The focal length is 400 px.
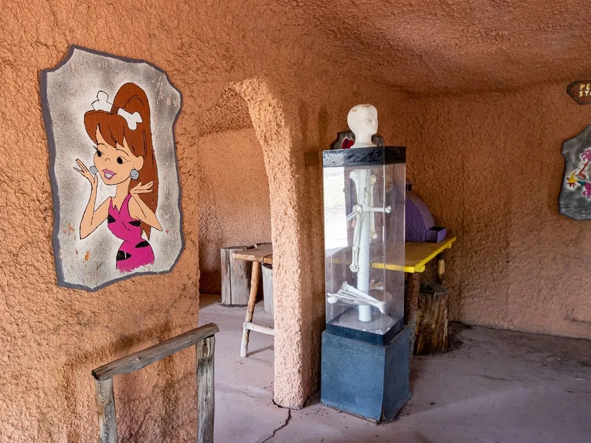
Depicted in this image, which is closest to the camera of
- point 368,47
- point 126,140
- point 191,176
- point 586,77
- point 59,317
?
point 59,317

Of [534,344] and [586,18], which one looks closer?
[586,18]

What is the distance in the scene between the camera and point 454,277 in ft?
14.9

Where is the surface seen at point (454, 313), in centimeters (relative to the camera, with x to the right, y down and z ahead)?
(166, 100, 458)

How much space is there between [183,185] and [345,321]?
4.96ft

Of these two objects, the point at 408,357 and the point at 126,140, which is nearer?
the point at 126,140

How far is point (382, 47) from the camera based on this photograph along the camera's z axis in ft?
9.30

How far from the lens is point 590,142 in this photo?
4014mm

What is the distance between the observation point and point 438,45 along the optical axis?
2.91 m

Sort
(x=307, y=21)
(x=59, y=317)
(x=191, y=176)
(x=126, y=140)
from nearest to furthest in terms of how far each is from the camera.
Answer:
(x=59, y=317)
(x=126, y=140)
(x=191, y=176)
(x=307, y=21)

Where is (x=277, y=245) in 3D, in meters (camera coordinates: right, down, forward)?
(-0.14, 0.17, 2.66)

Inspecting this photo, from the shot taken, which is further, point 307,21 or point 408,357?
point 408,357

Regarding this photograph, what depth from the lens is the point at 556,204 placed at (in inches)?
164

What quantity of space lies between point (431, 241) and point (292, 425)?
199cm

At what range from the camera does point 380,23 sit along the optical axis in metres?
2.44

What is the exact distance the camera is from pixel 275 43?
7.55 feet

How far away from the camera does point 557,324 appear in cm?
422

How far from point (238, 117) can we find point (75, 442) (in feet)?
13.2

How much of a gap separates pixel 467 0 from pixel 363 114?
2.32 feet

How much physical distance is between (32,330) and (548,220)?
4400mm

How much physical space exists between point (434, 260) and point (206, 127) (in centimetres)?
311

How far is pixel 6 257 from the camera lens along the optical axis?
3.38 feet

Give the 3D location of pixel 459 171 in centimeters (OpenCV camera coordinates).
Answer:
(162, -49, 447)
